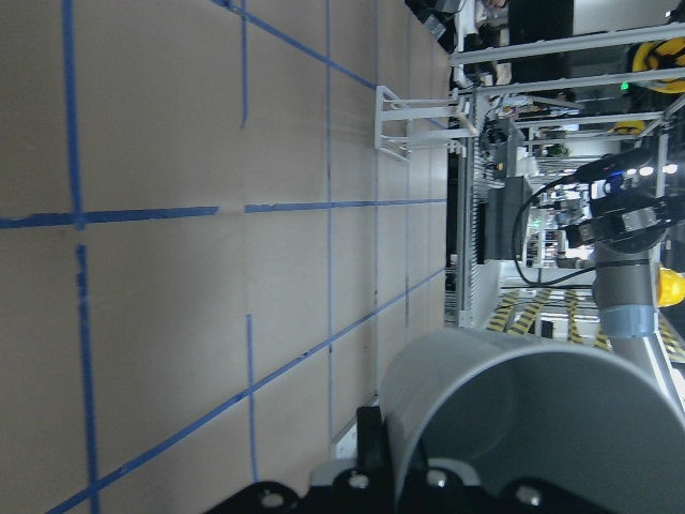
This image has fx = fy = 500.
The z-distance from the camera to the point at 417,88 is 134.3 cm.
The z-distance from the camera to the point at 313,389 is 82.4 cm.
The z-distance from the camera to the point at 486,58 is 160.1 cm.
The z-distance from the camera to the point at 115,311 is 45.1 cm.
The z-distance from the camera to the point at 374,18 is 102.8 cm.
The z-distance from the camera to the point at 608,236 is 54.9 cm.
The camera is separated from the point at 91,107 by 42.2 cm.
